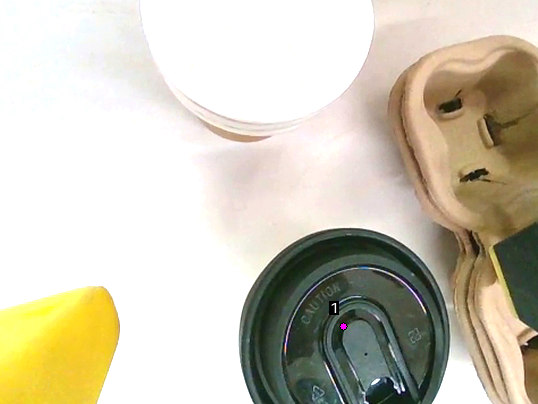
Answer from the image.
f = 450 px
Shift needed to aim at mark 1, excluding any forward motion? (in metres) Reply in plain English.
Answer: You'd go 0.002 m to the right and 0.065 m down.
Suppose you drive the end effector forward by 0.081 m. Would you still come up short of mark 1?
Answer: No.
